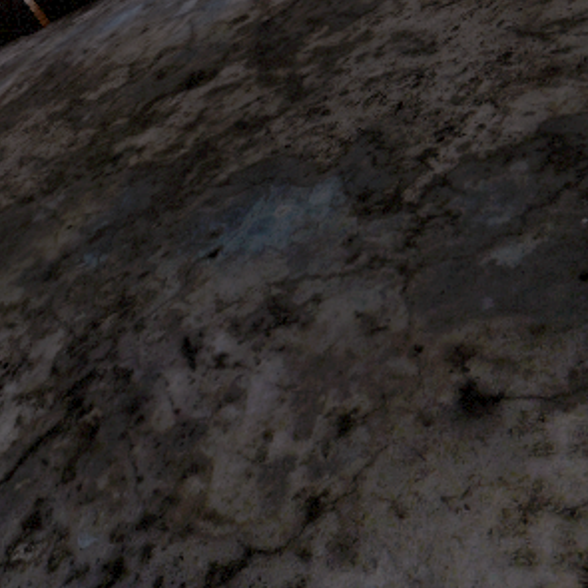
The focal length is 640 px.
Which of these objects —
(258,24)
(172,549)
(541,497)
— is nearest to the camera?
(541,497)

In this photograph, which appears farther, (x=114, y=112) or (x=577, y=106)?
(x=114, y=112)

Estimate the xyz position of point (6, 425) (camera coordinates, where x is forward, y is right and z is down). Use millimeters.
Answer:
(2995, -1373, 615)

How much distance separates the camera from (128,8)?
8.23 meters

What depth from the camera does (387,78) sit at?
3588 mm

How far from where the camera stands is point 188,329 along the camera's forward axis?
288 centimetres

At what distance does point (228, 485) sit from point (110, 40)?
6.75 m

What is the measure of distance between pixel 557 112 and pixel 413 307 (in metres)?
1.10

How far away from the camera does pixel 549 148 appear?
2.64 metres

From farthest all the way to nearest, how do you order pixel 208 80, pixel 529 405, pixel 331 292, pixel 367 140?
pixel 208 80
pixel 367 140
pixel 331 292
pixel 529 405

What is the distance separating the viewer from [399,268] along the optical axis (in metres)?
2.56

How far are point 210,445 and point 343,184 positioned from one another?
1390 mm

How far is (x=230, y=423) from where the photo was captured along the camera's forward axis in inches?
95.1

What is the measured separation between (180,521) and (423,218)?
1.47 m

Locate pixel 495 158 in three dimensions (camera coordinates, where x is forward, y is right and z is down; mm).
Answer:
(2742, 814, -581)

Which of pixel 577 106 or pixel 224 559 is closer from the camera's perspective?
pixel 224 559

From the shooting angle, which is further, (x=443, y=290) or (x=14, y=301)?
(x=14, y=301)

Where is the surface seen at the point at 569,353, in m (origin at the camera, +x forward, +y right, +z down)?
(2.04, 0.77, 0.15)

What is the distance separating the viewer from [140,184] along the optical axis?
163 inches

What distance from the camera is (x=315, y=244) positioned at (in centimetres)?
288

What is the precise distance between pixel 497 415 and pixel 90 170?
369 centimetres

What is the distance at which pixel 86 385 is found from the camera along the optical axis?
2.93 m

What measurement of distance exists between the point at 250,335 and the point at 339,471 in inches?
29.4
